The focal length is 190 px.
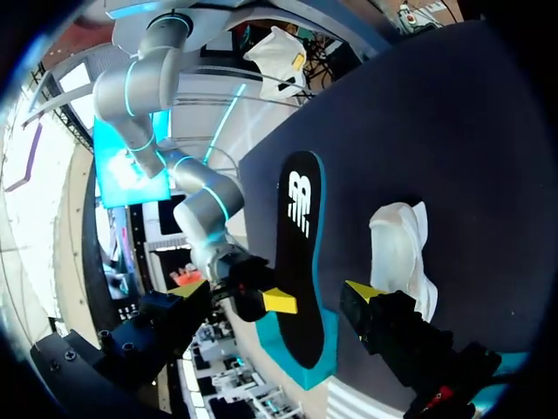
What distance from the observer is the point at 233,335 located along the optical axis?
222.85 inches

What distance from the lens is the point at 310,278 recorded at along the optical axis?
161 millimetres

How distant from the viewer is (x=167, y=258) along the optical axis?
5.973 m

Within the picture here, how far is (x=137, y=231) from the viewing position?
517.6cm

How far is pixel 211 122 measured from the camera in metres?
3.737

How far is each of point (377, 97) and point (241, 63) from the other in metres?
1.762

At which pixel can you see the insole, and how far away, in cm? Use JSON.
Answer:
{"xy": [301, 253], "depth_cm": 17.1}

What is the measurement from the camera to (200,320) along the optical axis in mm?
83

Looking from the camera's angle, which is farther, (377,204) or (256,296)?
(377,204)

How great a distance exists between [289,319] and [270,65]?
5.291ft

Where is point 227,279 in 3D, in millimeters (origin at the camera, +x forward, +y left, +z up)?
(251, 72, -96)

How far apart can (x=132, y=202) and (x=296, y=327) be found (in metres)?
1.545

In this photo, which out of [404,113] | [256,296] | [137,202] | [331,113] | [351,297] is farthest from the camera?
[137,202]

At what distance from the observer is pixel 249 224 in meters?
0.982

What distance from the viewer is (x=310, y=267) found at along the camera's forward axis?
159 mm

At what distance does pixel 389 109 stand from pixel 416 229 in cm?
24.4

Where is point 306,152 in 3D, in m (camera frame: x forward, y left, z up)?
(0.158, -0.026, 0.055)

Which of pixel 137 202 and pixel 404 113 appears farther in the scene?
pixel 137 202
